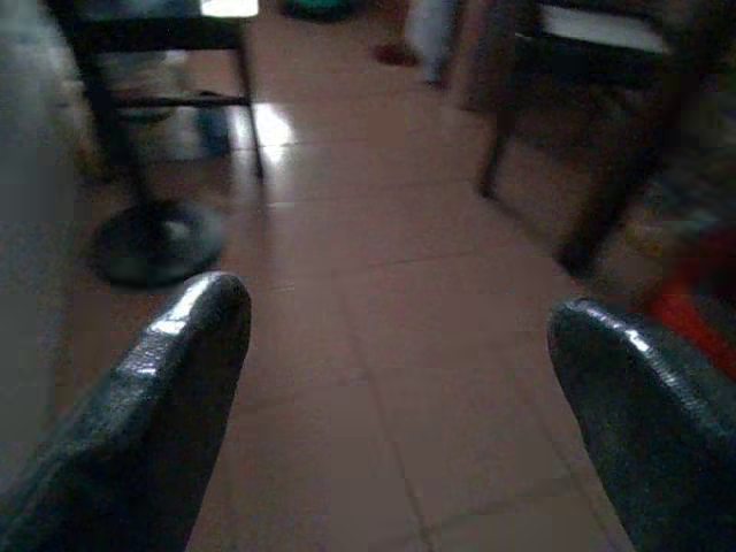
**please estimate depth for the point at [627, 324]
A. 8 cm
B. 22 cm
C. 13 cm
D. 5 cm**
A. 8 cm

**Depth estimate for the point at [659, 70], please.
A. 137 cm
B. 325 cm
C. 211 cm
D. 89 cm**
D. 89 cm

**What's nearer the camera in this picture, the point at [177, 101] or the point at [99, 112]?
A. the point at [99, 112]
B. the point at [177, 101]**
A. the point at [99, 112]

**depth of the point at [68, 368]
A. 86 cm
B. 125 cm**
A. 86 cm

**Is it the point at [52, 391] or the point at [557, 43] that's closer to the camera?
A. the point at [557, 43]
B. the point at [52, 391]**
B. the point at [52, 391]

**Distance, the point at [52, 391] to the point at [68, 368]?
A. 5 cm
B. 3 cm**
A. 5 cm

